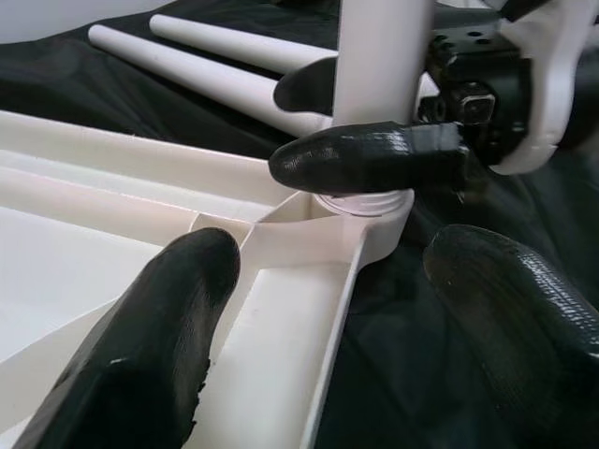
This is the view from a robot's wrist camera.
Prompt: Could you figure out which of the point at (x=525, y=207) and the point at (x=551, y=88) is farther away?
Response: point at (x=525, y=207)

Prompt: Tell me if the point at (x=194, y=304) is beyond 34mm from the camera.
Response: Yes

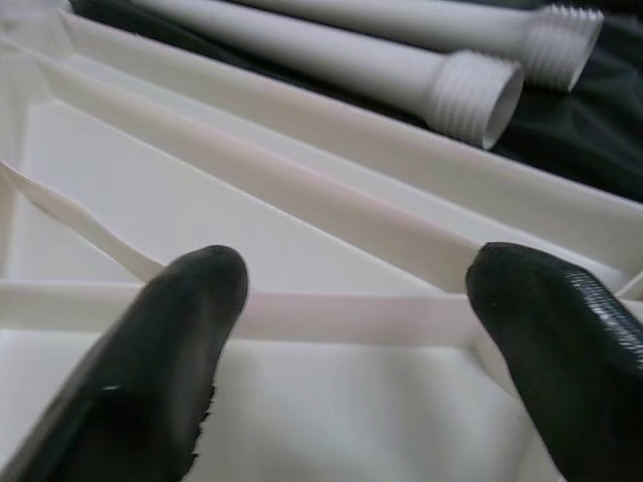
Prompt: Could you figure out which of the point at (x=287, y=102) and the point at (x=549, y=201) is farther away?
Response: point at (x=287, y=102)

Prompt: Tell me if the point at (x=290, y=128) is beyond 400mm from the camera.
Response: No

